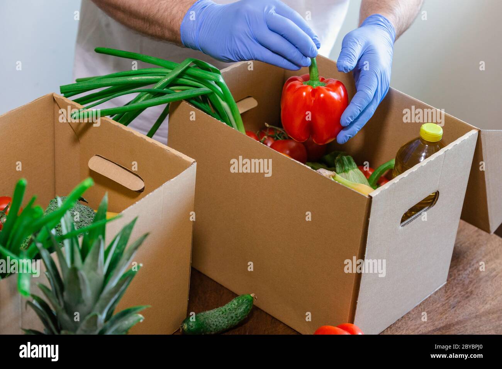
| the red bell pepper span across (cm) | 9 |
